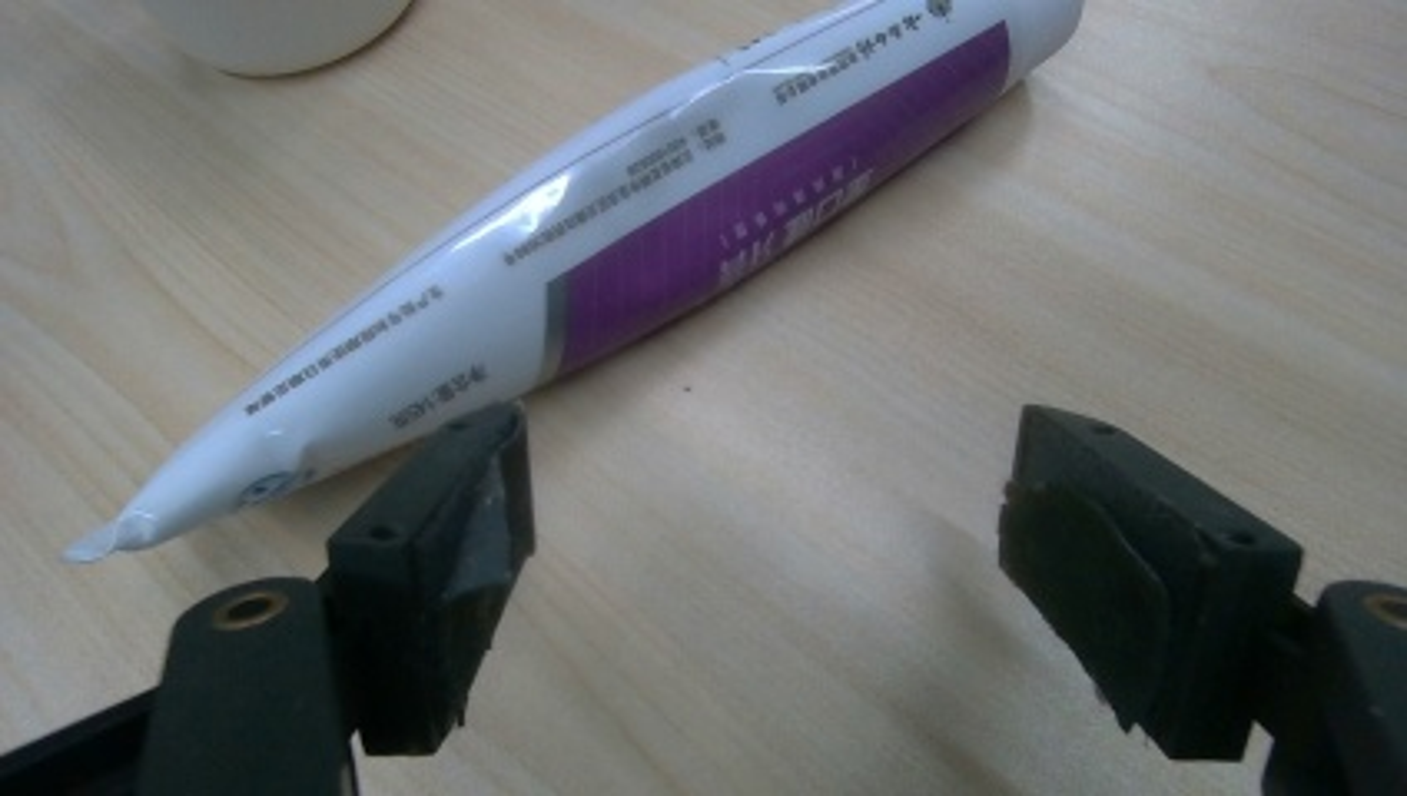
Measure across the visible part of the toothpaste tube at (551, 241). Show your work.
True span ~ 3.3 cm
Opposite edges: (515, 180), (615, 348)
Span in the image = sqrt((615 - 515)**2 + (348 - 180)**2) = 196 px
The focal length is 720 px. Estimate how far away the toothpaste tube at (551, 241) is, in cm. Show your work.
Distance from the camera = focal length * true span / span in the image = 720 * 3.3 / 196 = 12.1 cm
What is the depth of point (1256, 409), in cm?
12.8
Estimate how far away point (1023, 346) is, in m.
0.137
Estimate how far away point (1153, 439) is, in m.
0.127
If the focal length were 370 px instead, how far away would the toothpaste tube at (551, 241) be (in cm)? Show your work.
Distance from the camera = focal length * true span / span in the image = 370 * 3.3 / 196 = 6.2 cm
